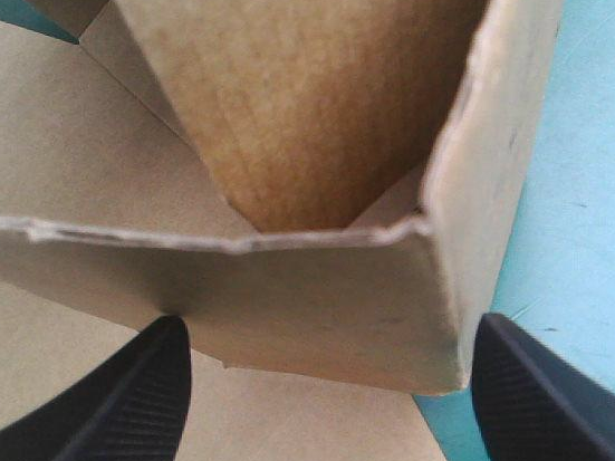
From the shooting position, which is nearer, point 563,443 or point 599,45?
point 563,443

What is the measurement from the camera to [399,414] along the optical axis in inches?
9.06

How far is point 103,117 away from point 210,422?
188 millimetres

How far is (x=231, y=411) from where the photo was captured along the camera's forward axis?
252 millimetres

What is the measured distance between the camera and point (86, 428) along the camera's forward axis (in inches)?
3.10

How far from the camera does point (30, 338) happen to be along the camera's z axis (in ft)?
0.963

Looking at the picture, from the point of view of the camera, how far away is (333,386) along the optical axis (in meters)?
0.242

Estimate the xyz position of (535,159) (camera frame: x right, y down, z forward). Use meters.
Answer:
(0.104, -0.033, 0.249)

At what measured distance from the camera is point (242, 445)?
24.5cm

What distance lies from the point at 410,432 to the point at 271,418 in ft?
0.197

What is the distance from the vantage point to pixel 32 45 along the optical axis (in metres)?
0.368

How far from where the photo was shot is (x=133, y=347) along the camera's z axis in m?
0.103

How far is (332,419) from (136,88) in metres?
0.218

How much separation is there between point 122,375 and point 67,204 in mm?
250

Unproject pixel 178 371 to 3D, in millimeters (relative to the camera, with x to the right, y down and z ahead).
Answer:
(-26, 29, 115)

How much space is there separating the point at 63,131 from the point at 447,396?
264 millimetres

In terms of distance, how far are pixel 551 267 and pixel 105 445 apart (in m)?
0.200

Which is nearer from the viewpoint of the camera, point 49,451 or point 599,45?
point 49,451

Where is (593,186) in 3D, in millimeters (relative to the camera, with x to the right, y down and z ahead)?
(124, -19, 237)

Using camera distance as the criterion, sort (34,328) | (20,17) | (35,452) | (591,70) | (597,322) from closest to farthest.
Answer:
(35,452) < (597,322) < (591,70) < (34,328) < (20,17)

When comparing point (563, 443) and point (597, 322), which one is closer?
point (563, 443)

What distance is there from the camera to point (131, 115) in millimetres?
325

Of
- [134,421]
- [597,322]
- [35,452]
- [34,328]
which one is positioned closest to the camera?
[35,452]
